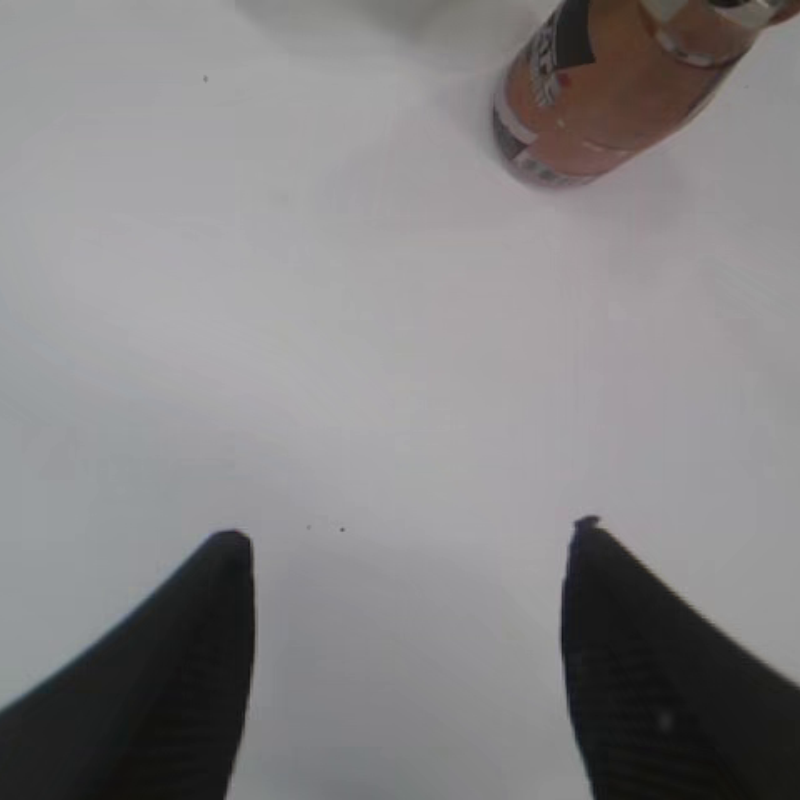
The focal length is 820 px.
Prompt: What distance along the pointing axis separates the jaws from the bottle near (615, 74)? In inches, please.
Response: roughly 6.2 inches

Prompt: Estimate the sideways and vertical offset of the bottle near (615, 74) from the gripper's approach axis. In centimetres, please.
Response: 6.1 centimetres to the right; 6.8 centimetres up

